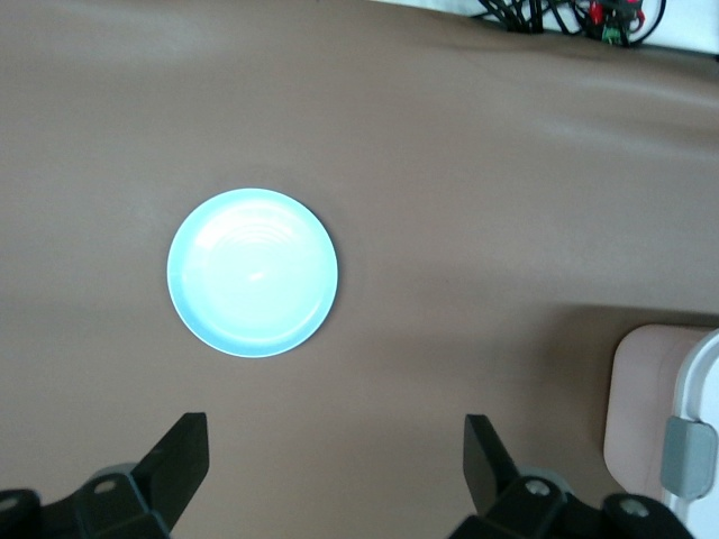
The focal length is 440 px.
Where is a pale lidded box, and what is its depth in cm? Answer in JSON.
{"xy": [663, 417], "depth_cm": 39.6}
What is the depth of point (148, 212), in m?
0.485
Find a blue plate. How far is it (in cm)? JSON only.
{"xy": [253, 273], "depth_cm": 48.9}
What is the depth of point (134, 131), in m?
0.480
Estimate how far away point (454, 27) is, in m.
0.489
